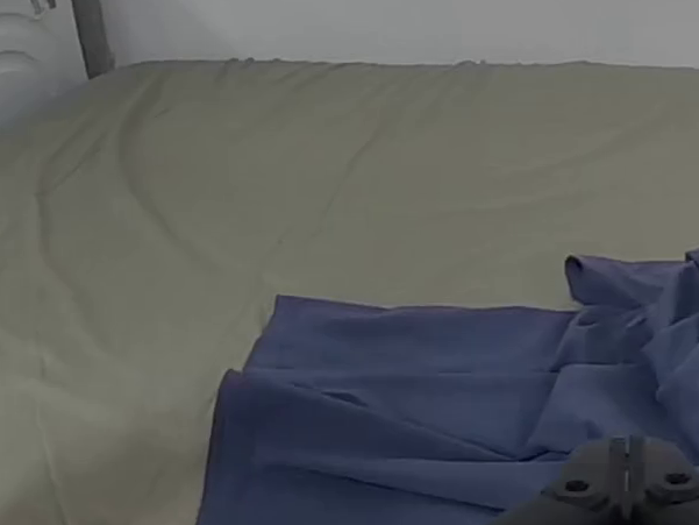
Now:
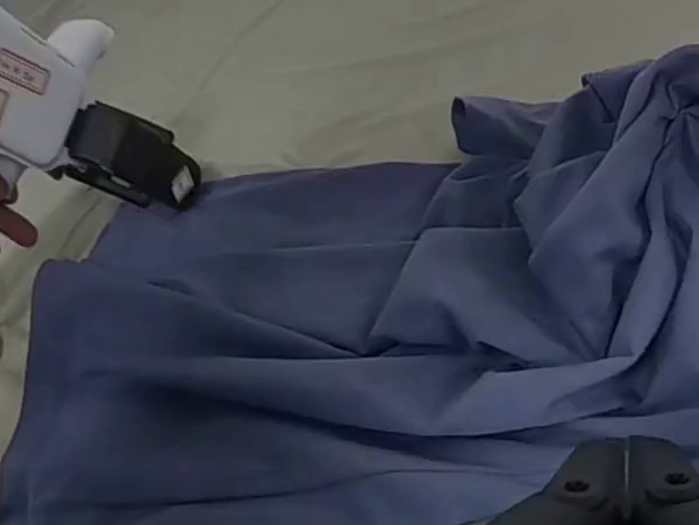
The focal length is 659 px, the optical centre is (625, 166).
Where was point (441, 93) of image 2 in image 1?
[543, 245]
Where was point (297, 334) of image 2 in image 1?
[462, 442]
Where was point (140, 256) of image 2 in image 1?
[301, 368]
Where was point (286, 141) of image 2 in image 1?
[415, 278]
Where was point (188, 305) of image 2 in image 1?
[366, 416]
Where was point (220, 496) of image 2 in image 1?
out of view
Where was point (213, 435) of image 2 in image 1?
[403, 519]
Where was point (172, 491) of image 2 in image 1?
out of view
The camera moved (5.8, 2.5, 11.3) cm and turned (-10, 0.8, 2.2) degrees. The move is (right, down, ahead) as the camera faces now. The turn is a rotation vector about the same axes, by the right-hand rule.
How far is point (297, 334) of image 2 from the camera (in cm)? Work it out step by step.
In image 1: (462, 442)
Lens distortion: too large to triangulate
Estimated depth ≈ 28.9 cm
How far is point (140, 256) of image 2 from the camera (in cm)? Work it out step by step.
In image 1: (301, 368)
Lens distortion: too large to triangulate
Estimated depth ≈ 33.1 cm
